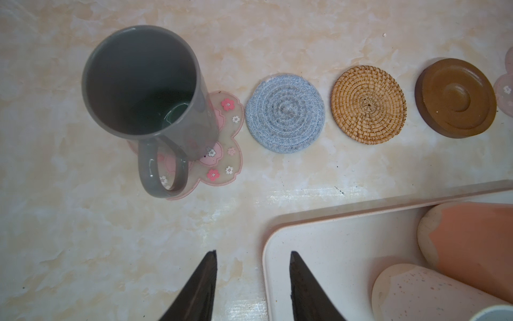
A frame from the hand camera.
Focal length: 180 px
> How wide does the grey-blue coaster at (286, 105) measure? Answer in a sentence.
Side to side, the width of the grey-blue coaster at (286, 105) is about 0.103 m.
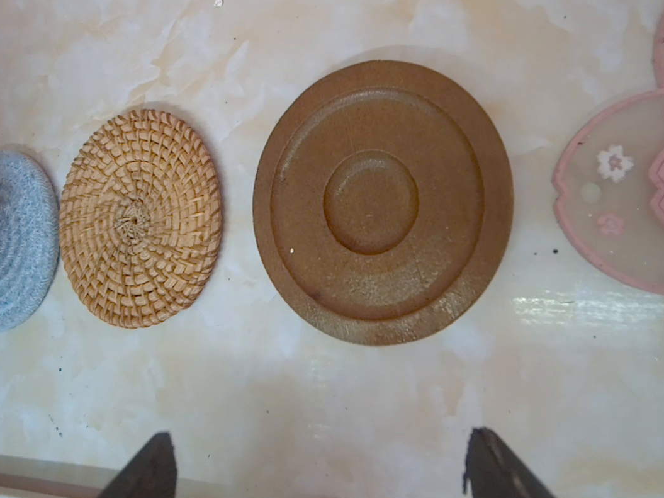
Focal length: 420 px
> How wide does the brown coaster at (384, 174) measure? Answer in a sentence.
Side to side, the width of the brown coaster at (384, 174) is about 0.106 m.
